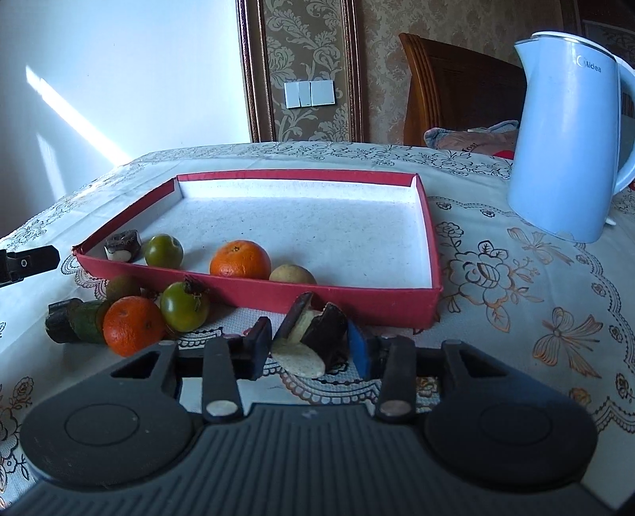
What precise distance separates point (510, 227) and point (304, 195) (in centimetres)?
23.8

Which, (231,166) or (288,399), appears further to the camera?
(231,166)

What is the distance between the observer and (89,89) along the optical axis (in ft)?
2.181

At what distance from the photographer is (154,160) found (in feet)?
2.143

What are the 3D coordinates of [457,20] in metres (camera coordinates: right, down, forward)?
(0.711, -1.108, 0.950)

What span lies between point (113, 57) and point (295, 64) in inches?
24.52

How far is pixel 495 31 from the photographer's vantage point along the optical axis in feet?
3.379

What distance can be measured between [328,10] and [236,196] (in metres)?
0.863

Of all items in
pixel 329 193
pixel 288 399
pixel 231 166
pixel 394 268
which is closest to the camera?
pixel 288 399

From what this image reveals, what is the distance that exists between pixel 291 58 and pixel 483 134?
77.4 centimetres

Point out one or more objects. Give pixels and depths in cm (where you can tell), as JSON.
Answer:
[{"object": "red tray", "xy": [430, 254]}, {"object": "green tomato", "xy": [184, 307], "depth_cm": 16.9}, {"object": "tangerine", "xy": [239, 258], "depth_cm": 19.6}, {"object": "tablecloth", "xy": [516, 317], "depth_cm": 16.5}]

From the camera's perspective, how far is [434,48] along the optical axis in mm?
938

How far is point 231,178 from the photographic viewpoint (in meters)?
0.358

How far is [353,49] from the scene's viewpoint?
2.818ft

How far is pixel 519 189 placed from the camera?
0.929ft

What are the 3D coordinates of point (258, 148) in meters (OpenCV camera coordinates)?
(-0.111, -0.226, 0.612)

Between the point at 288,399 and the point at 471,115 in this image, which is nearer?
the point at 288,399

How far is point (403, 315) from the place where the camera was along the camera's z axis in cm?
16.6
